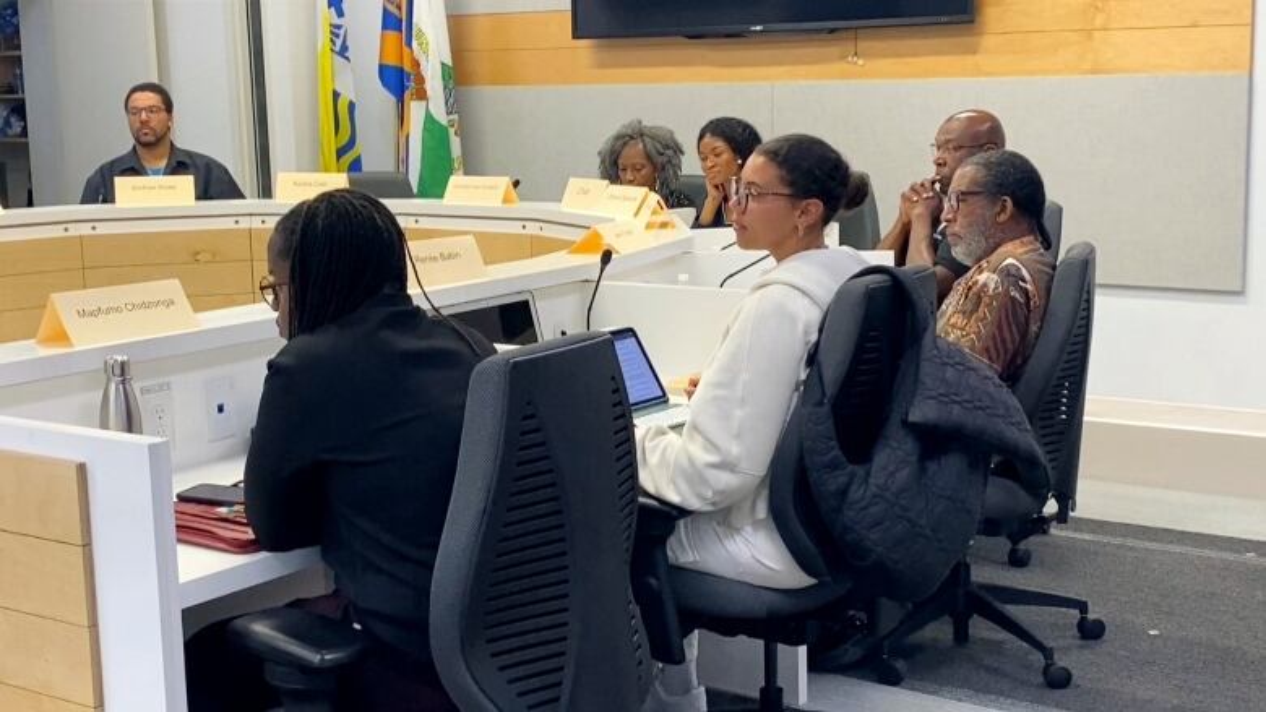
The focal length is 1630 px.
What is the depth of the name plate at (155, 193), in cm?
528.1
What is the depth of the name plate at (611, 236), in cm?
394.9
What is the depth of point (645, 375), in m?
3.148
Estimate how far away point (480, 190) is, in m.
5.012
